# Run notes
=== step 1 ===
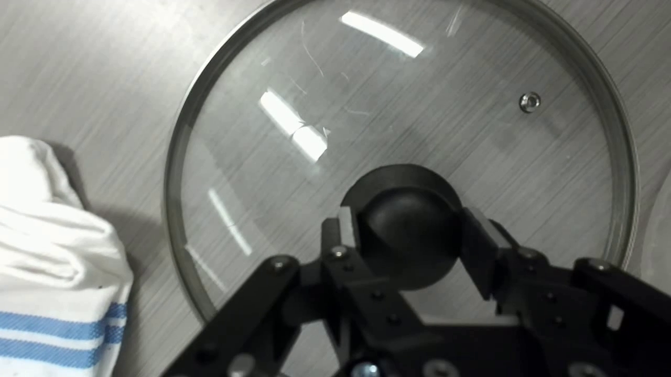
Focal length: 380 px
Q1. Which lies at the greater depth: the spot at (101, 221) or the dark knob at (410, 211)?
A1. It would be the spot at (101, 221).

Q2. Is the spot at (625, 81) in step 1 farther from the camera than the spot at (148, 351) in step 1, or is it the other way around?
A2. The more distant is the spot at (148, 351) in step 1.

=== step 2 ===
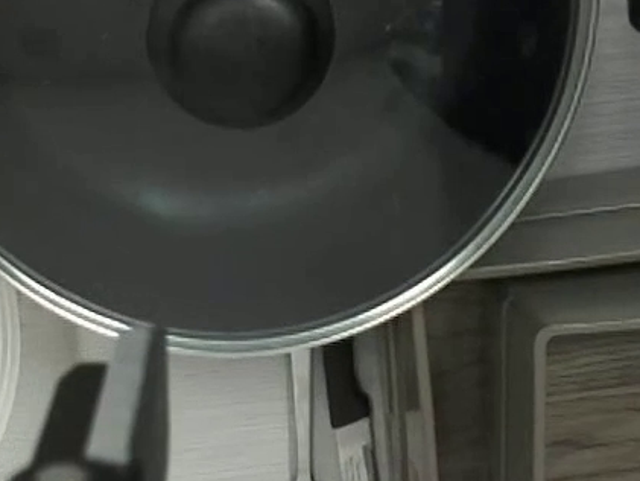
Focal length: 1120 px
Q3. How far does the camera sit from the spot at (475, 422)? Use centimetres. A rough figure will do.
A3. That's 48 cm.

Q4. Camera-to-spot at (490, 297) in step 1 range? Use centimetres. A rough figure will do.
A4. I'd say 14 cm.

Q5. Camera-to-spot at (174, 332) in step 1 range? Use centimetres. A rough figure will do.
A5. I'd estimate 23 cm.

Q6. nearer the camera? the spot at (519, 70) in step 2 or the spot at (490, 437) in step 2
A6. It looks like the spot at (519, 70) in step 2 is nearer.

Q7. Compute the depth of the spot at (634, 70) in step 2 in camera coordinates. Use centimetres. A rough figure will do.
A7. Somewhere near 51 cm.

